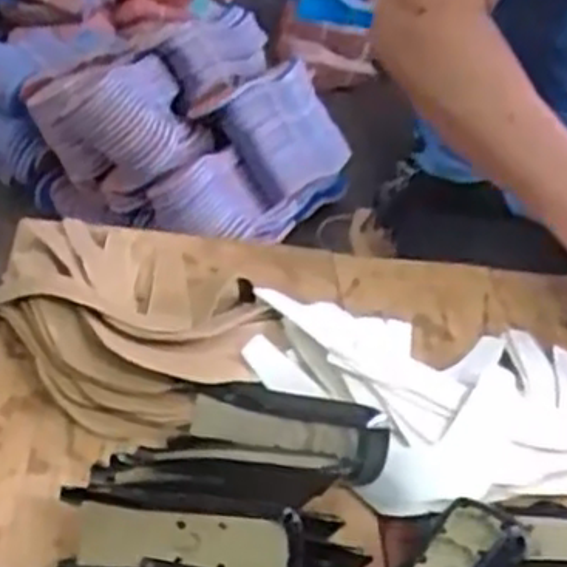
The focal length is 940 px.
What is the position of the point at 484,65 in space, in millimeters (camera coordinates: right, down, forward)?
(145, -160, 737)

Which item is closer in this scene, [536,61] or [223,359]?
[223,359]

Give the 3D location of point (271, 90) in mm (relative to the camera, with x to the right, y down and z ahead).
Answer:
(-28, -358, 1793)

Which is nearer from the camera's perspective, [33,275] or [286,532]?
[286,532]

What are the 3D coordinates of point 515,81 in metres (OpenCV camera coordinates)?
(0.165, -0.146, 0.727)

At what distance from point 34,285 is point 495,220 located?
1.902ft

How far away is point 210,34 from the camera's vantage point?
5.870 feet

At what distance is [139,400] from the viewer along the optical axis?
0.52 meters

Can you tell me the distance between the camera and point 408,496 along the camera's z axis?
0.53 metres

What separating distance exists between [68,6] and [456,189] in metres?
1.37

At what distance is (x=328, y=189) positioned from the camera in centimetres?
192.8

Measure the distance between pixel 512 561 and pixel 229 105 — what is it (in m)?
1.40

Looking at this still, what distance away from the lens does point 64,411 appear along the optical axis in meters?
0.53

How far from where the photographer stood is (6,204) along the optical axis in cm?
181.9

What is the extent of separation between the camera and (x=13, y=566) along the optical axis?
1.469ft

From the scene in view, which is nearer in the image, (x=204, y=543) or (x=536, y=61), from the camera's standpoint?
(x=204, y=543)

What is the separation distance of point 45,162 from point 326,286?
114.4 cm

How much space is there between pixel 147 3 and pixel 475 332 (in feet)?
6.04

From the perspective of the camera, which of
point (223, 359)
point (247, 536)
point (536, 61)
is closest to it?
point (247, 536)

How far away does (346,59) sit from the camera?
2.50 meters

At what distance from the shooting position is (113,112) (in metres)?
1.63

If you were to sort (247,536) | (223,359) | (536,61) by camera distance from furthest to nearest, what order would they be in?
(536,61) > (223,359) > (247,536)

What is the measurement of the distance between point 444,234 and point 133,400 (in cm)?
60.5
